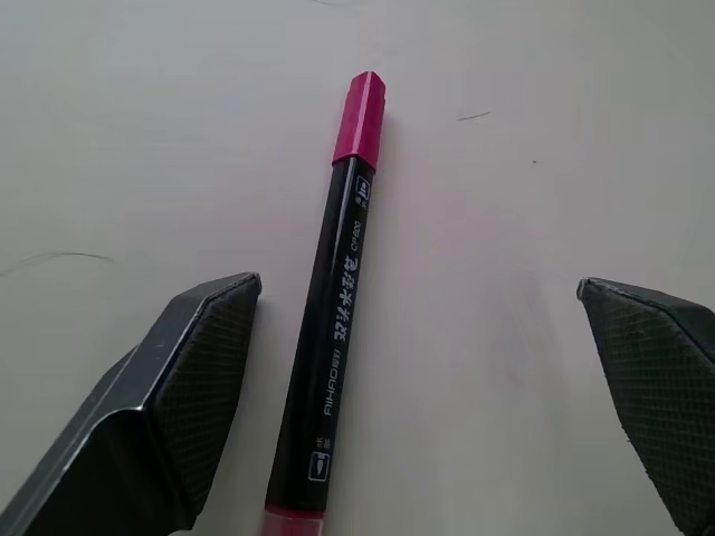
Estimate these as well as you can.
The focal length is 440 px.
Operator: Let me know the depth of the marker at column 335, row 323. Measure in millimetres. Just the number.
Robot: 97
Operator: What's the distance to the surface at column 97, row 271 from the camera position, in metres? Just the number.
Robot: 0.097
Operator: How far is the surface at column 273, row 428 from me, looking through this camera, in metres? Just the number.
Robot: 0.097
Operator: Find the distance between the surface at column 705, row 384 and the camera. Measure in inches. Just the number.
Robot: 2.5
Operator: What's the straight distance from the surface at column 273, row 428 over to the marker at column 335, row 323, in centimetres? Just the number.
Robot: 2.7
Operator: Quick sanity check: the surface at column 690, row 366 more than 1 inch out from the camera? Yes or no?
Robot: yes
